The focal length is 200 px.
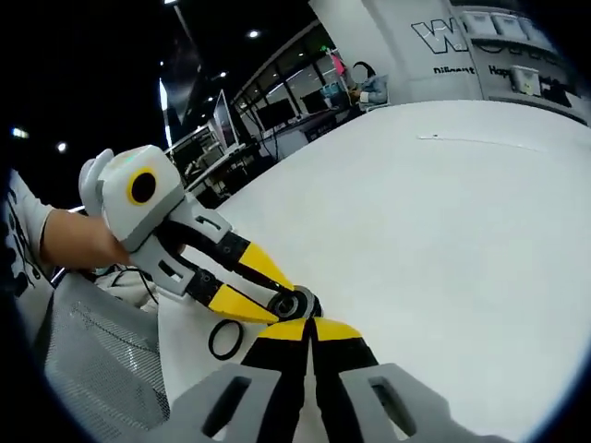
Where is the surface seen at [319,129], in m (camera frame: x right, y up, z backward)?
(0.155, 1.028, -1.891)

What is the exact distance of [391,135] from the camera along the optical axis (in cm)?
40.3

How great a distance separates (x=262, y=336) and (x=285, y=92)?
404.1cm

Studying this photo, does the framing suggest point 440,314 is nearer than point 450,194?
Yes

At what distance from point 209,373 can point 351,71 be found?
2.456 meters

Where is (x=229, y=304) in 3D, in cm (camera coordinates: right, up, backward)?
(-5.1, -5.3, -11.9)

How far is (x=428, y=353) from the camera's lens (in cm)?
7.8

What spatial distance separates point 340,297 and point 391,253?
0.189ft

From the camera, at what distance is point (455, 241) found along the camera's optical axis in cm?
12.6

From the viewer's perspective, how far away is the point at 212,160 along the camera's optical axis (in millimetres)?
3073

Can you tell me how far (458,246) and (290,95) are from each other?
12.892ft

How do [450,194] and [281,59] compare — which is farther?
[281,59]

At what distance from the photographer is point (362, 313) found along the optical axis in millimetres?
124

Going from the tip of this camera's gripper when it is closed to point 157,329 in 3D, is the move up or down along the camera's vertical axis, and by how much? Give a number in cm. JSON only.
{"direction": "down", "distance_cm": 10.6}

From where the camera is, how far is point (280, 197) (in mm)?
369

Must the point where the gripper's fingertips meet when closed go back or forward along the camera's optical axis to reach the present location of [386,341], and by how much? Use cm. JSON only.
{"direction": "back", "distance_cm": 2.6}

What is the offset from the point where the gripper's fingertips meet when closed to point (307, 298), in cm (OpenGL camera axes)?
(-0.1, 0.9, -1.0)

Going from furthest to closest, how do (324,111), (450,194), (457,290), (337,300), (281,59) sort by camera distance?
(281,59) > (324,111) > (450,194) > (337,300) > (457,290)

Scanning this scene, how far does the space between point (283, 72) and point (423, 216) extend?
3.954 m

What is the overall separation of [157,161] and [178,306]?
21.7cm

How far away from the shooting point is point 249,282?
0.677ft

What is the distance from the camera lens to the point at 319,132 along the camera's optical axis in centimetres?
190.2

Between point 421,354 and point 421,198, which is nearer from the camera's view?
point 421,354

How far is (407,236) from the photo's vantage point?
6.23 inches

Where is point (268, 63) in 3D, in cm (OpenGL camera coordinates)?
(-70.5, 318.5, -276.9)

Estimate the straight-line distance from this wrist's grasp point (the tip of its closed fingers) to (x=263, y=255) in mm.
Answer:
58

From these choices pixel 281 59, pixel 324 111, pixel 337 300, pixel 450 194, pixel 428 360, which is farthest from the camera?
pixel 281 59
